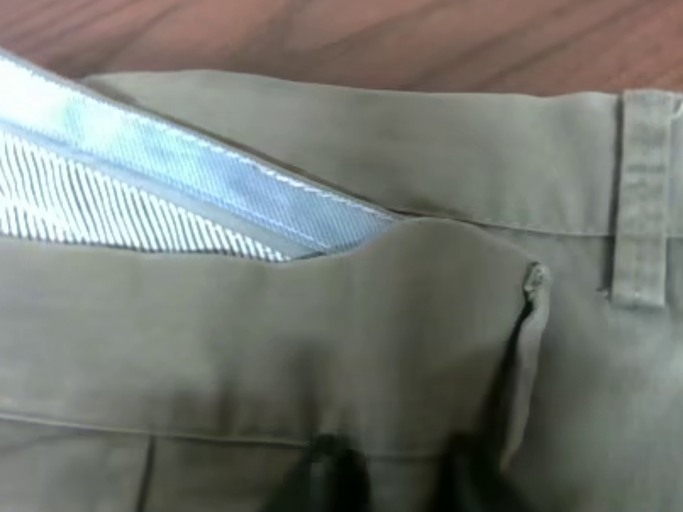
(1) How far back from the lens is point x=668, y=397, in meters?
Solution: 0.093
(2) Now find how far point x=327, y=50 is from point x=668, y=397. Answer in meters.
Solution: 0.130
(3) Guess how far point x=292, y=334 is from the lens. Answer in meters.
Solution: 0.113
